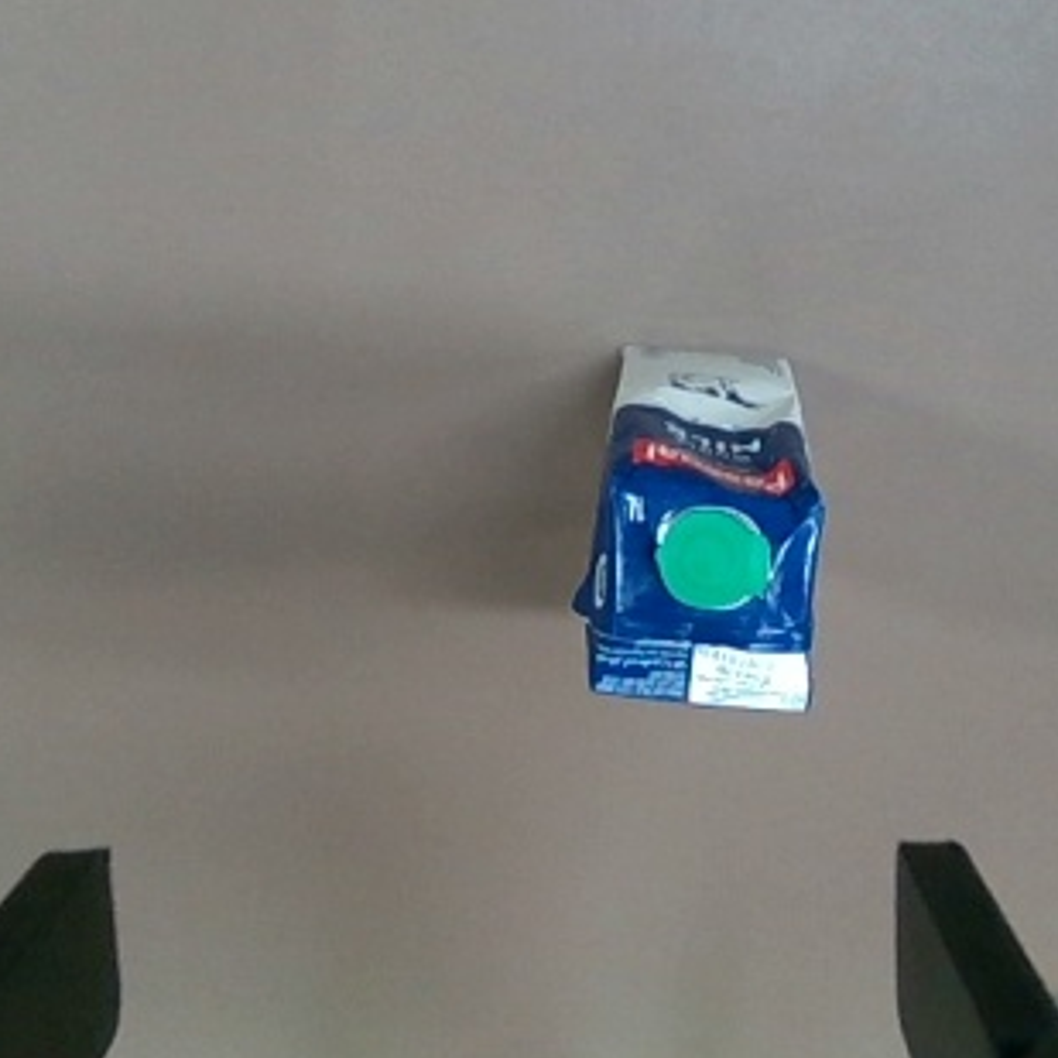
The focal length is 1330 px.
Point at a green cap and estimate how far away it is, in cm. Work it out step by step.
Position in the image: (710, 552)
Opposite edges: (659, 559), (772, 559)
Size in the image = 772 - 659 = 113 px
Real size ~ 3.5 cm
Distance from the camera = focal length * real size / size in the image = 1330 * 3.5 / 113 = 41.2 cm
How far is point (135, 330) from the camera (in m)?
0.61
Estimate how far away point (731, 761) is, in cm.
64.0
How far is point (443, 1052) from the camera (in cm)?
67.6
